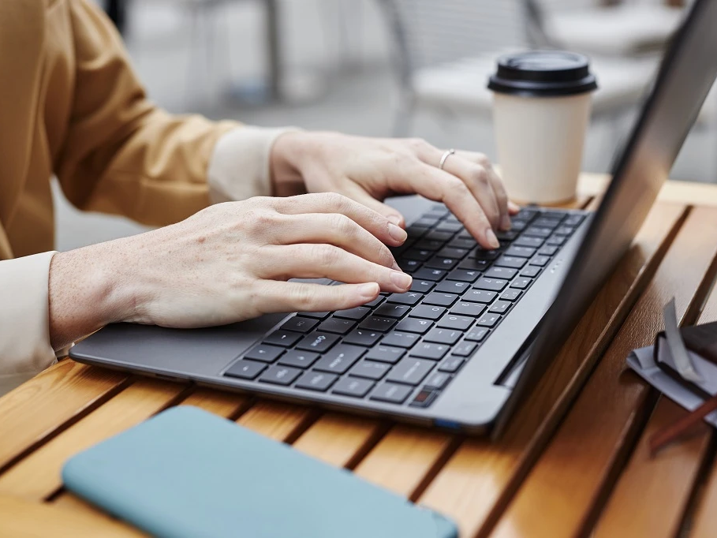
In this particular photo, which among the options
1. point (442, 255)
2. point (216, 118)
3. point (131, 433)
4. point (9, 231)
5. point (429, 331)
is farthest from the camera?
point (216, 118)

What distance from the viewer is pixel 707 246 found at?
80 cm

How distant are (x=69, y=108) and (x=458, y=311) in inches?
25.9

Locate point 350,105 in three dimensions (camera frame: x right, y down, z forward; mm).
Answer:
(-38, -782, 4035)

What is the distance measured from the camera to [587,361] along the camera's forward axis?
582 mm

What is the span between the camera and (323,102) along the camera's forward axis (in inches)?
162

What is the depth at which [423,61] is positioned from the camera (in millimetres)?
2480

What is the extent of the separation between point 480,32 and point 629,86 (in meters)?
0.52

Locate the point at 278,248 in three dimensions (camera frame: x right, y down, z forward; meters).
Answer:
(-0.06, -0.02, 0.63)

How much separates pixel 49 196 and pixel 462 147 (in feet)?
7.86

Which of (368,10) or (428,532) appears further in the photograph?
(368,10)

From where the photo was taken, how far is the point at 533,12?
2392 millimetres

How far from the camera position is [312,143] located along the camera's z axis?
89cm

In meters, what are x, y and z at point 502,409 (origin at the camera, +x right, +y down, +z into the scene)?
(0.08, 0.08, 0.49)

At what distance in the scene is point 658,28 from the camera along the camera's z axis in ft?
8.94

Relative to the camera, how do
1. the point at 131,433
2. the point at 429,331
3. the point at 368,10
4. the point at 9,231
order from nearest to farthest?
1. the point at 131,433
2. the point at 429,331
3. the point at 9,231
4. the point at 368,10

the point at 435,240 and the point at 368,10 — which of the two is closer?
the point at 435,240

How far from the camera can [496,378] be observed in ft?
1.70

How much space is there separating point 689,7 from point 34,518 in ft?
1.37

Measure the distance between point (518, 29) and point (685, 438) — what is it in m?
2.32

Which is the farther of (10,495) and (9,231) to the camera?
(9,231)

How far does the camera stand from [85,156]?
111cm

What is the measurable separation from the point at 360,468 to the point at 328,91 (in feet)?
13.1
